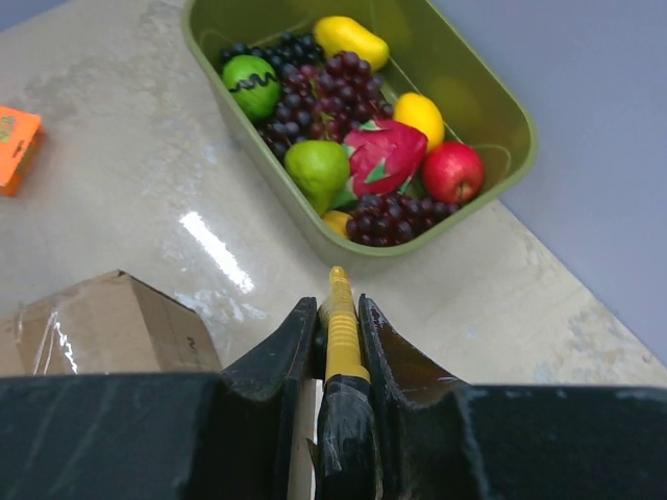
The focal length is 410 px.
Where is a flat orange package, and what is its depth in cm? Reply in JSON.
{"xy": [16, 146], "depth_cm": 50.1}
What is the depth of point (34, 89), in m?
0.57
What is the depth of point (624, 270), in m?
0.52
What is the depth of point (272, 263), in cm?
53.7
